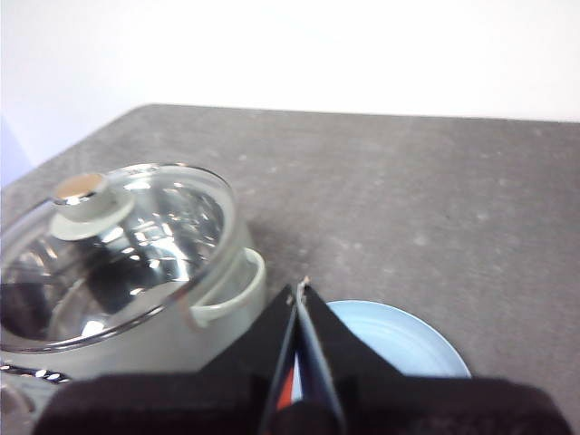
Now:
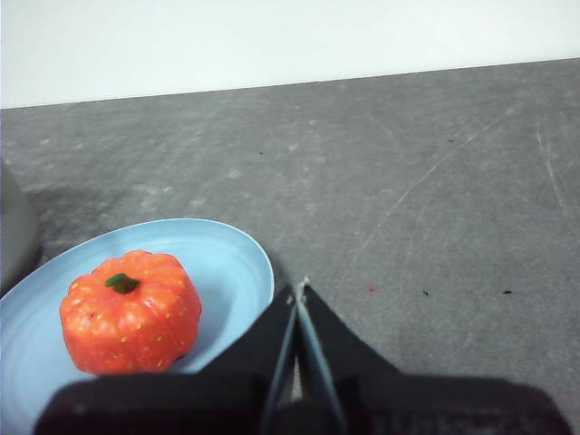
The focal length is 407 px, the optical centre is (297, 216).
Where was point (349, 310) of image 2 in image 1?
out of view
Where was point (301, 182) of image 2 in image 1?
[493, 269]
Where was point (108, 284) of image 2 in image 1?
hidden
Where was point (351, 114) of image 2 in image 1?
[548, 179]
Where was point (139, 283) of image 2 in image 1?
hidden
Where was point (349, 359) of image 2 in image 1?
on the gripper
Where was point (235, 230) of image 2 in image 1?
[436, 333]
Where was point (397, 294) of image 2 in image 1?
out of view
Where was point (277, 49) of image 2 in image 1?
[469, 81]
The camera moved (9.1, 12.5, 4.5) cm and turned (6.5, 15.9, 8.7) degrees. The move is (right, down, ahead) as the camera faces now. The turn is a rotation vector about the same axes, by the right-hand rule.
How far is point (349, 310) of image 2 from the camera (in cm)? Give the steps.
Same point in image 1: out of view, so can't triangulate
Estimated depth ≈ 28.2 cm
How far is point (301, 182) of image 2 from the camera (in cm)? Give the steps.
Same point in image 1: (493, 269)
Lens distortion: small
With the camera's turn undone = (493, 269) rotated by (-6.5, -15.9, -8.7) degrees = (378, 290)
Shift in y = 290 - 182 = 108 px
Pixels from centre = 290 - 216 = 74 px
Depth = (focal length · move down - pixels from centre · move ahead) / shift = (407 · 12.5 - 74 · 4.5) / 108 = (5087.5 - 333) / 108 = 4754.5 / 108 = 44.0 cm
